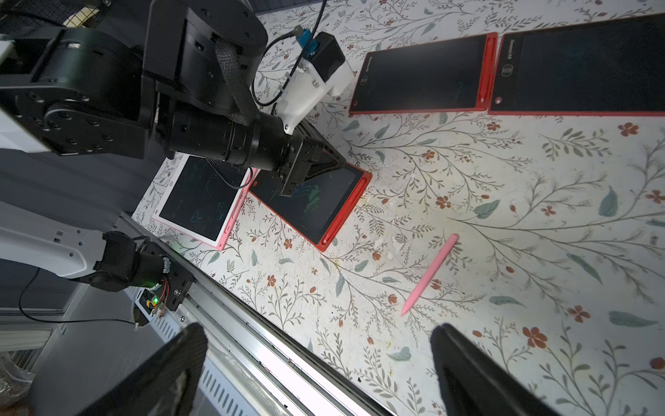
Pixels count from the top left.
How far past the fingertips, in the pointing direction, is the pink stylus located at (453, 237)? Roughly is fine.
8 in
How far left/right must the TCP travel to sit in line with the pink stylus? Roughly is fine.
right 7 in
